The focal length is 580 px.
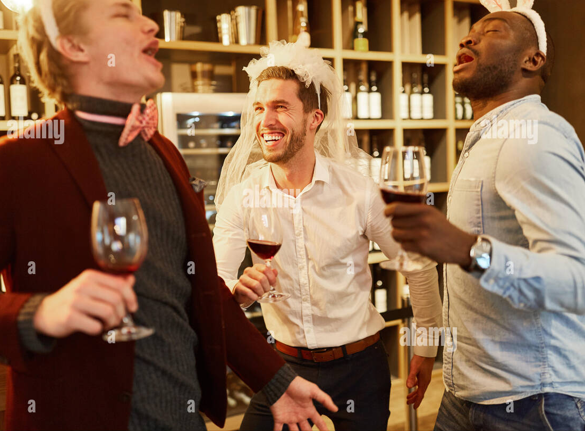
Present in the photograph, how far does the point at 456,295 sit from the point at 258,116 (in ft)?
3.21

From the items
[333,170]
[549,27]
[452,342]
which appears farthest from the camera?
[549,27]

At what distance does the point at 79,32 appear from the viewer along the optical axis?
1126mm

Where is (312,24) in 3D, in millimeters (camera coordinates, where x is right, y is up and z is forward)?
(133, 1311, 3983)

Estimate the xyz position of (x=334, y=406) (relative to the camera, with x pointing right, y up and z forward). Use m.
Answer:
(0.10, -0.44, 1.33)

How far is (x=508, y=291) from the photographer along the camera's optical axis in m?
1.17

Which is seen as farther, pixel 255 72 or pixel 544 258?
pixel 255 72

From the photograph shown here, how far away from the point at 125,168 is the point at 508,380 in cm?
103

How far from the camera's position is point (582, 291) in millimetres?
1195

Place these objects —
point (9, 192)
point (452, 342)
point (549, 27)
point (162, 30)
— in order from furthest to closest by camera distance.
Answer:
point (549, 27) → point (162, 30) → point (452, 342) → point (9, 192)

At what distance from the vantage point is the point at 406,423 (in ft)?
11.8

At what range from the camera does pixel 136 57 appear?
1149mm

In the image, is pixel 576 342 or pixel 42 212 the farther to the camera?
pixel 576 342

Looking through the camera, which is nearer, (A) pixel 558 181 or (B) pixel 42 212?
(B) pixel 42 212

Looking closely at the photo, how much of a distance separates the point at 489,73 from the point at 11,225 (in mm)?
1253

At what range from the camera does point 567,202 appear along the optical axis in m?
1.25

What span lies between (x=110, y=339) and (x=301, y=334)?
3.16 feet

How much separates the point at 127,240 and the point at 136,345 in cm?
31

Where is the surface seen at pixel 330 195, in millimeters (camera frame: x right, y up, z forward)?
(132, 70, 2031)

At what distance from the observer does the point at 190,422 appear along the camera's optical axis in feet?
4.01

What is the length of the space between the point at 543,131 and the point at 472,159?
0.22m

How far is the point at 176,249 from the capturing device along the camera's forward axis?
1.23 meters

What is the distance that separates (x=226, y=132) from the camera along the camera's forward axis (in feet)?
11.2
